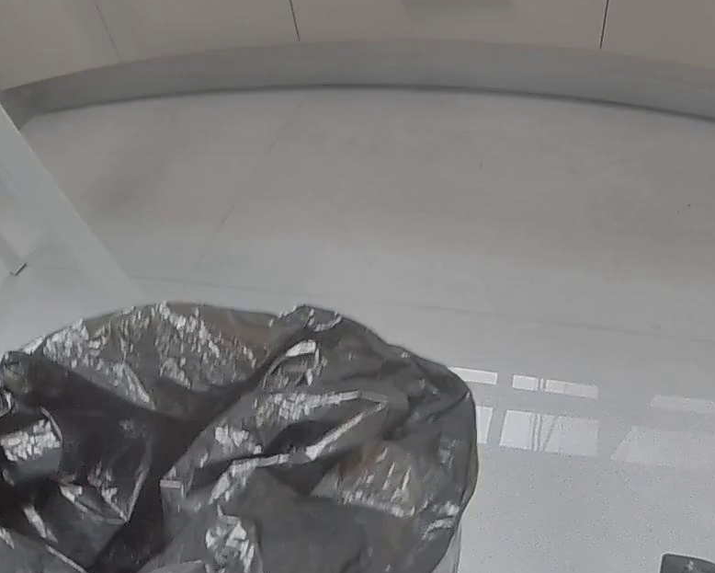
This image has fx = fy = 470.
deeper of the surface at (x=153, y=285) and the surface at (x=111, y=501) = The surface at (x=153, y=285).
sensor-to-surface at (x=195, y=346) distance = 18.7 cm.
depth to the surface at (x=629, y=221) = 52.0 cm.
